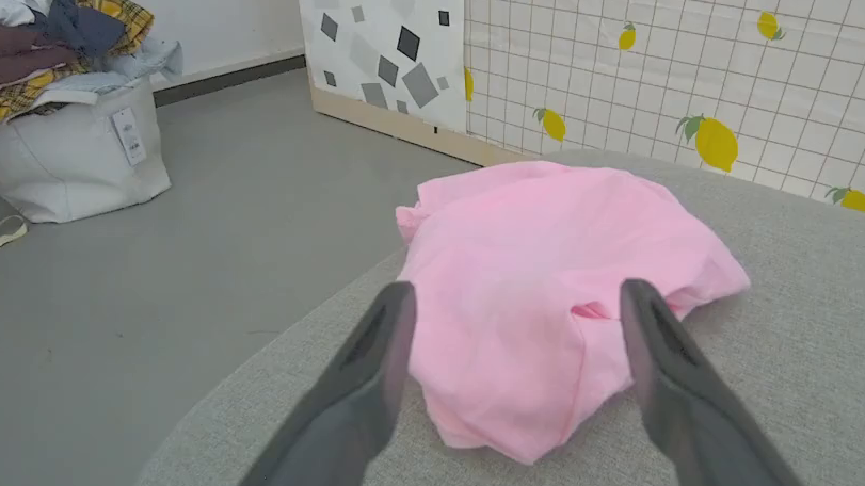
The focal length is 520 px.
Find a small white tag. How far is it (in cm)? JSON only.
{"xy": [127, 128], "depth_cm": 105.5}
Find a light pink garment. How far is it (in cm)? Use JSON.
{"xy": [529, 232], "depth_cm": 30.9}
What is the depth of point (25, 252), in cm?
103.0
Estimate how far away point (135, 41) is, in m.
1.018
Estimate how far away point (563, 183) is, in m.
0.344
